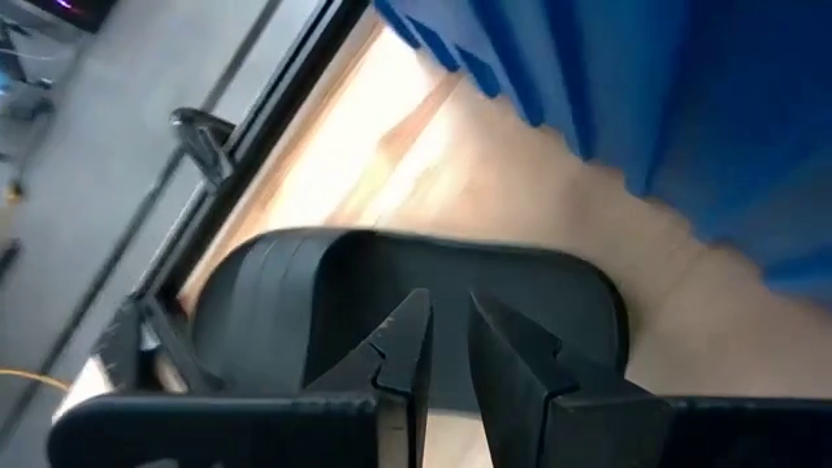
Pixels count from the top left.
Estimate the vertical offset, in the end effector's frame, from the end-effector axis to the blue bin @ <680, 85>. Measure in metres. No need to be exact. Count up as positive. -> 0.06
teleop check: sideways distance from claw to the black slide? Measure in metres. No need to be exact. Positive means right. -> -0.06
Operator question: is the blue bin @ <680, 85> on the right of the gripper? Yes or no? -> Yes
